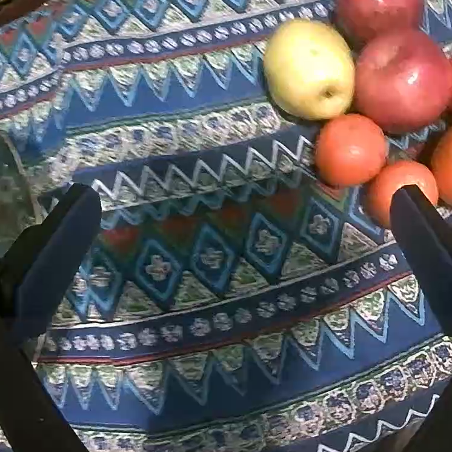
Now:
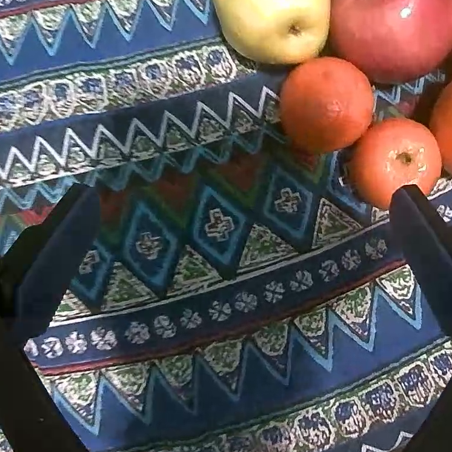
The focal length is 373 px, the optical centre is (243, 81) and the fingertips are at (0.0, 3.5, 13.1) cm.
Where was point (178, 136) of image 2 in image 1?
[234, 174]
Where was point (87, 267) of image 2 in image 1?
[161, 275]
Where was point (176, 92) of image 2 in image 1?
[232, 139]
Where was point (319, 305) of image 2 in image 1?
[343, 306]
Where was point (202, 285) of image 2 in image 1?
[252, 288]
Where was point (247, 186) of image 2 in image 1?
[288, 213]
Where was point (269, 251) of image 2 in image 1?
[305, 263]
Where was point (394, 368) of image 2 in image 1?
[403, 356]
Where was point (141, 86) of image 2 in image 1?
[204, 134]
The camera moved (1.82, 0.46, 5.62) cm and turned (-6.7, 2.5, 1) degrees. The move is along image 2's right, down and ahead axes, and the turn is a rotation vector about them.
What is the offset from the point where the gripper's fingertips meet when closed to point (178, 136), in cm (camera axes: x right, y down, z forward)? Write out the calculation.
In image 1: (234, 174)
Lens distortion: small
Without the rotation = (234, 174) rotated by (6.7, -2.5, -1) degrees = (219, 129)
Shift in x = 219 − 178 = 41 px
Pixels from centre = 219 − 243 = -24 px
Depth = (focal length × move right − pixels from centre × move ahead) / shift = (373 × 1.82 − (-24) × 5.62) / 41 = (678.86 − (-134.88)) / 41 = 813.74 / 41 = 19.8 cm
Right of the camera = (x − centre x) × depth / focal length = (178 − 243) × 19.8 / 373 = -3.5 cm
Down from the camera = (y − centre y) × depth / focal length = (136 − 81) × 19.8 / 373 = 2.9 cm
From the fingertips = (right, down, depth) − fingertips = (-3.5, 2.9, 19.8) − (0.0, 3.5, 13.1) = (-3.5, -0.6, 6.7) cm
Is that point where the fingertips would close? no
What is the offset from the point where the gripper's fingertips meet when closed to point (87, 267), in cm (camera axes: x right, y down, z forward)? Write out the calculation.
In image 1: (161, 275)
Lens distortion: too large to triangulate
Estimated depth ≈ 15.0 cm
Right of the camera ≈ -7.4 cm
Down from the camera ≈ 8.8 cm
From the fingertips = (right, down, depth) − fingertips = (-7.4, 8.8, 15.0) − (0.0, 3.5, 13.1) = (-7.4, 5.3, 1.9) cm
Is that point where the fingertips would close? no
